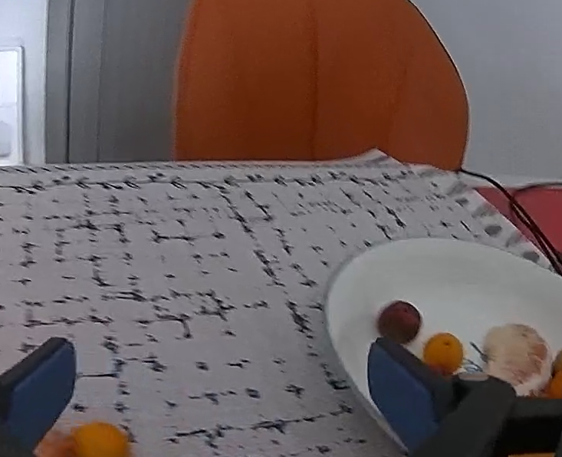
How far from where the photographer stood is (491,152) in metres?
1.19

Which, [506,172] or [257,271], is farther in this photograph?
[506,172]

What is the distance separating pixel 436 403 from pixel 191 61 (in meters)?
0.59

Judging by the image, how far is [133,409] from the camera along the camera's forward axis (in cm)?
25.4

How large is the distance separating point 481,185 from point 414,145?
0.27 meters

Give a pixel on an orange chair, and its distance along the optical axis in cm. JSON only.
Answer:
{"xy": [315, 68], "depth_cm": 79.3}

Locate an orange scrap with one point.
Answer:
(56, 455)

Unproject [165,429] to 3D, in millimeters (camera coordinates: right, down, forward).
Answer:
(-52, 93, 250)

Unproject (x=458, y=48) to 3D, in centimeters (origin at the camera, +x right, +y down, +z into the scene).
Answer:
(42.2, -41.3, 124.3)

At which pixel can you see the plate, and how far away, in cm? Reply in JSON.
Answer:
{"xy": [461, 267], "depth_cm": 36.9}

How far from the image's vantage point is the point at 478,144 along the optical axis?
122.1cm

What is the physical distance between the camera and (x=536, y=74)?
103.7 centimetres

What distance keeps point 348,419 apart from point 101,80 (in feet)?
4.94

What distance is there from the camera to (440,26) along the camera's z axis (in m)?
1.29

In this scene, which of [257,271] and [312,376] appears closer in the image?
[312,376]

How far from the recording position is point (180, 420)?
255mm

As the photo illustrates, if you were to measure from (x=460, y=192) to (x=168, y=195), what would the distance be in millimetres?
277

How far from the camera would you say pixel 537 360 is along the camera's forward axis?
301 millimetres

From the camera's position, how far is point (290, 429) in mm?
264

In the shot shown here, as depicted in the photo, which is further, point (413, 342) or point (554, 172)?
point (554, 172)
